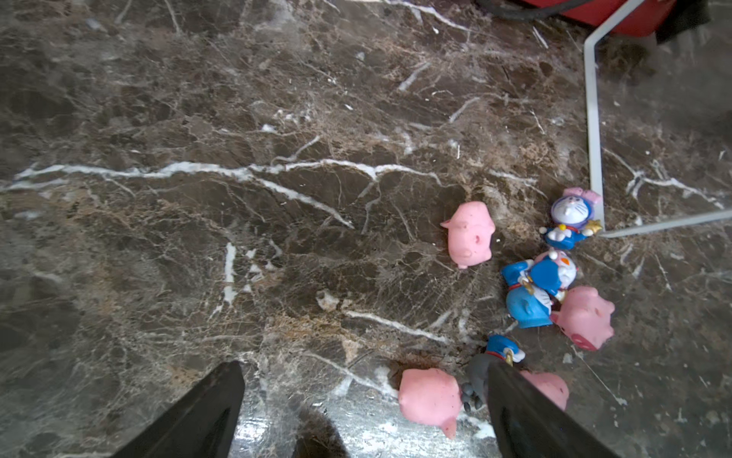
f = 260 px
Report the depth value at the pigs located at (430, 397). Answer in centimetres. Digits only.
16.3
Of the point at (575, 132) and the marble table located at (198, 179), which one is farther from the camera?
point at (575, 132)
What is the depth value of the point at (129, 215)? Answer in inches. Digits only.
7.0
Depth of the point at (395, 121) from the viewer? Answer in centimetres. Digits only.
22.4
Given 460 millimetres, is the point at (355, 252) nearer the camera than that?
yes
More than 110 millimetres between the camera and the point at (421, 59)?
yes
